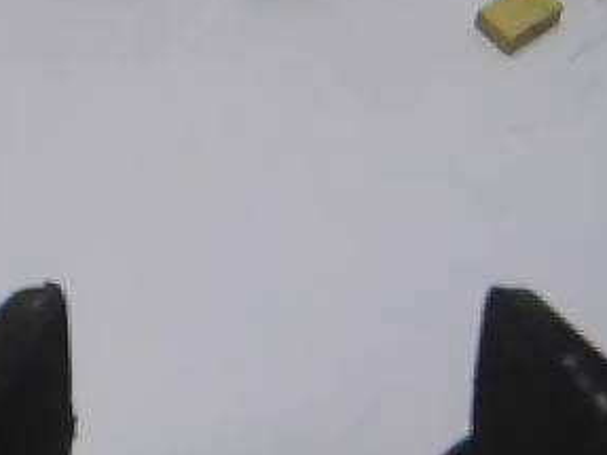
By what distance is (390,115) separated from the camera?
0.430m

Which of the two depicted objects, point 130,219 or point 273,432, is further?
point 130,219

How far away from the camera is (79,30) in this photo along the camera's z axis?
0.446m

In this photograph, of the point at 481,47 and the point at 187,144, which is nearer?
the point at 187,144

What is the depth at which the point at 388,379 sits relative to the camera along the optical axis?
374 mm

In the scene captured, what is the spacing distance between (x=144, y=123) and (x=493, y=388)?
325mm

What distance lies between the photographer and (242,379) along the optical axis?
1.217 feet

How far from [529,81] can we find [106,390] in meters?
0.215

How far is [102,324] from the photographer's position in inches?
14.90

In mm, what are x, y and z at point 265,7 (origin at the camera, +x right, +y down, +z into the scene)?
(-17, -98, 456)

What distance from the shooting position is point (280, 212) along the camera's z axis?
0.404 meters

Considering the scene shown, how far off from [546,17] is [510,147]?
0.065m

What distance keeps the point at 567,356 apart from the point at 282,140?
323mm

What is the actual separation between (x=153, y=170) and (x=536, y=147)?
6.08 inches

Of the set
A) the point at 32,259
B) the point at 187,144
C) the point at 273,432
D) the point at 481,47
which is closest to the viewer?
the point at 273,432

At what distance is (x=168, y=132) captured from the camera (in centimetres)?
42.1

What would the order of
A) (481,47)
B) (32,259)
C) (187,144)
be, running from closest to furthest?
1. (32,259)
2. (187,144)
3. (481,47)

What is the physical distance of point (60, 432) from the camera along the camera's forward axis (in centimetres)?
11.6

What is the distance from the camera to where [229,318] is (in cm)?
38.2

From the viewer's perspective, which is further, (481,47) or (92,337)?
(481,47)

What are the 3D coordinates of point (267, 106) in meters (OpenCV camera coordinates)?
(-0.015, -0.050, 0.430)

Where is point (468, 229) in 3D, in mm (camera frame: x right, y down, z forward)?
(63, 0, 405)

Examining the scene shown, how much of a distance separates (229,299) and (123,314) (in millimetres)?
39
